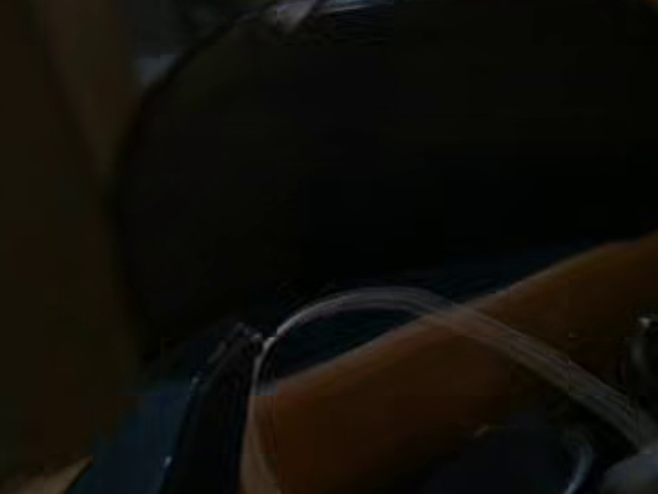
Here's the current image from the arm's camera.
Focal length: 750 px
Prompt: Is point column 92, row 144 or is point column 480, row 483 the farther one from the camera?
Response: point column 92, row 144

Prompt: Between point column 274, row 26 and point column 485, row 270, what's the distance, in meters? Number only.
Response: 0.198

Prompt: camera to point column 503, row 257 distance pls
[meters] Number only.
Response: 0.485

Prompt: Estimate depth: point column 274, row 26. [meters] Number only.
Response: 0.432

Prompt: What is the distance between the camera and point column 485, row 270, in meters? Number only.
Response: 0.478

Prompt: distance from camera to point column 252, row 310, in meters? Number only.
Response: 0.473

